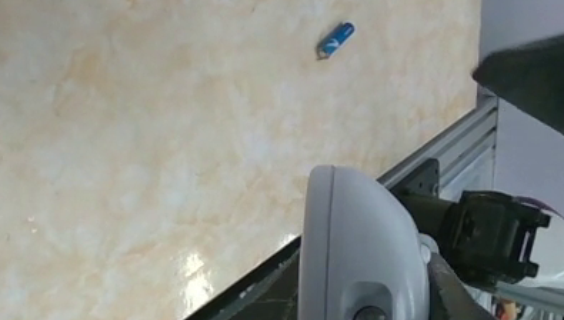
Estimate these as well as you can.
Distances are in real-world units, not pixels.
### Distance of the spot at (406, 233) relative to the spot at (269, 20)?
Approx. 35.9 centimeters.

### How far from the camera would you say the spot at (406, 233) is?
Approx. 9.1 centimeters.

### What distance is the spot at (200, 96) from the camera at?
Approx. 39.4 centimeters.

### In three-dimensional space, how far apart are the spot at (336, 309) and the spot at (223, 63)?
Approx. 33.4 centimeters.

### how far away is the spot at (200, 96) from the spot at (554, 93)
Approx. 22.5 centimeters.

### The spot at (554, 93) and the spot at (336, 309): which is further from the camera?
The spot at (554, 93).

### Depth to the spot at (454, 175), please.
Approx. 76.5 centimeters.

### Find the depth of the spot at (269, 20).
Approx. 43.2 centimeters.

